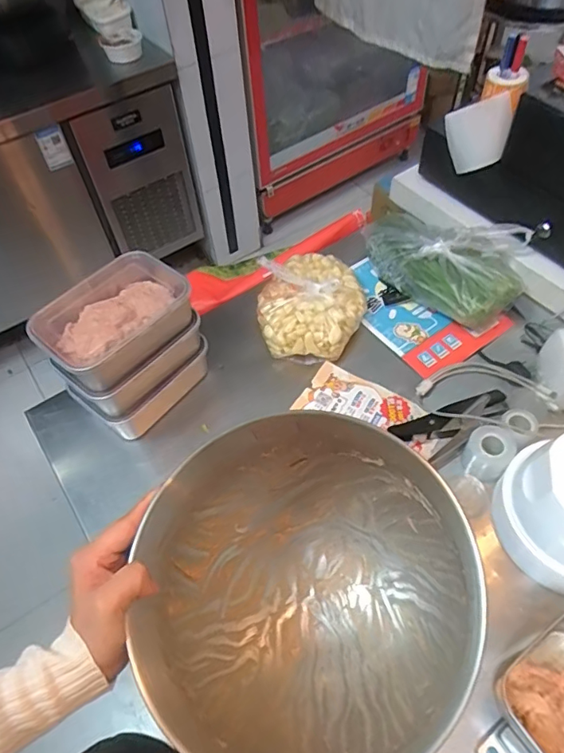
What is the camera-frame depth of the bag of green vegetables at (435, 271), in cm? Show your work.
Edge pixels: (370, 260), (523, 285)
Physical size across the view ≈ 24.8 cm
Apparent size = √((523 − 370)² + (285 − 260)²) = 155 px
Focal length ≈ 500 px
Distance = focal length × physical size ÷ apparent size = 500 × 24.8 ÷ 155 = 80.0 cm
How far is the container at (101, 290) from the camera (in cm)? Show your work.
Edge pixels: (59, 368), (176, 270)
Physical size across the view ≈ 18.9 cm
Apparent size = √((176 − 59)² + (368 − 270)²) = 153 px
Distance = focal length × physical size ÷ apparent size = 500 × 18.9 ÷ 153 = 61.8 cm
